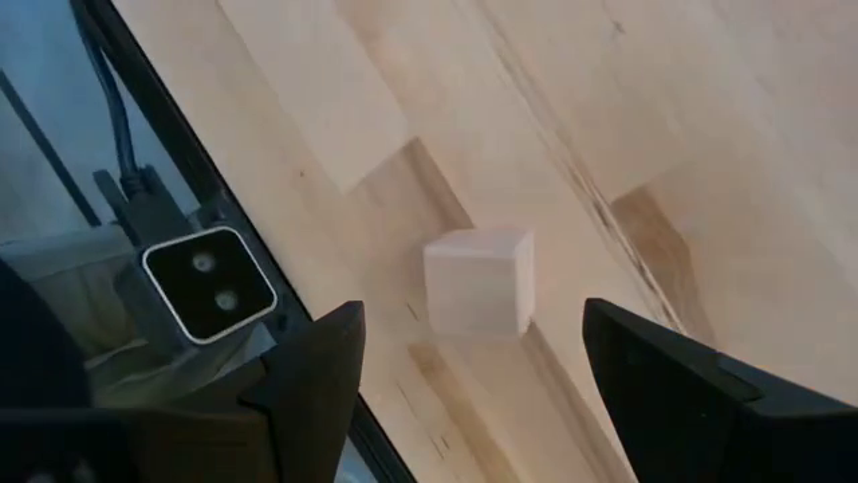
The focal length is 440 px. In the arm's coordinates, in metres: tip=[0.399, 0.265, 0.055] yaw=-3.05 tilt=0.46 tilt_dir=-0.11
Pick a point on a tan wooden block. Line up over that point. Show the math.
Tan wooden block: at (477, 262)
Going straight down, the gripper lands at: (514, 277)
Offset right in the picture ≈ -0.011 m
Offset up in the picture ≈ 0.005 m
Picture right, in the arm's axes = (cos(yaw), sin(yaw)) = (cos(-3.05), sin(-3.05)) = (-0.996, -0.091)
Picture up, in the arm's axes = (-sin(yaw), cos(yaw)) = (0.091, -0.996)
Move = offset right × picture right + offset up × picture up = -0.011 × (-0.996, -0.091) + 0.005 × (0.091, -0.996) = (0.011, -0.004) m
Target = tip + move = (0.399, 0.265) + (0.011, -0.004) = (0.410, 0.261) m
Length of the move = √(0.011² + (-0.004)²) = 0.012 m
Lined up to begin with (within 0.02 m)? 0.012 < 0.02, so yes
